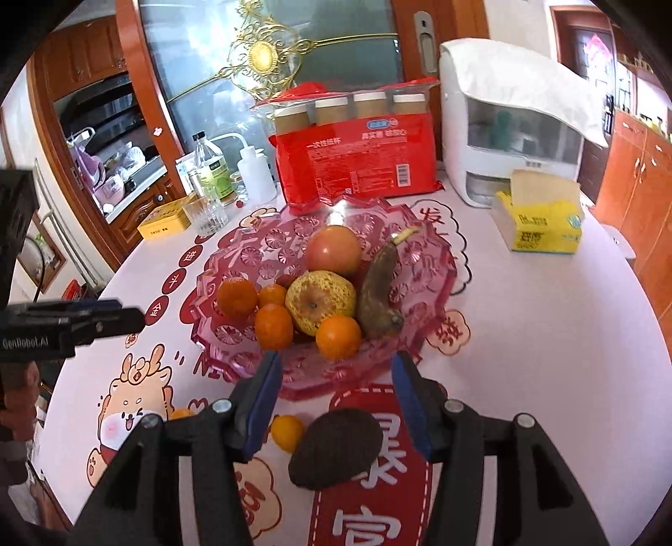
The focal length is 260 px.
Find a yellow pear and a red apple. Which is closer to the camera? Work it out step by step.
Yellow pear: at (321, 300), depth ≈ 23.9 cm
Red apple: at (333, 253), depth ≈ 27.8 cm
Depths: 23.9 < 27.8
Closer: yellow pear
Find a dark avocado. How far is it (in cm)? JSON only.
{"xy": [333, 449], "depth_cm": 15.3}
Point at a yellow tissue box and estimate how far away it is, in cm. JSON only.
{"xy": [542, 219], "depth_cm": 26.5}
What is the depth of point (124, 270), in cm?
49.0
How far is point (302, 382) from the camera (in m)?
0.181
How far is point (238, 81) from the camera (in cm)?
42.3
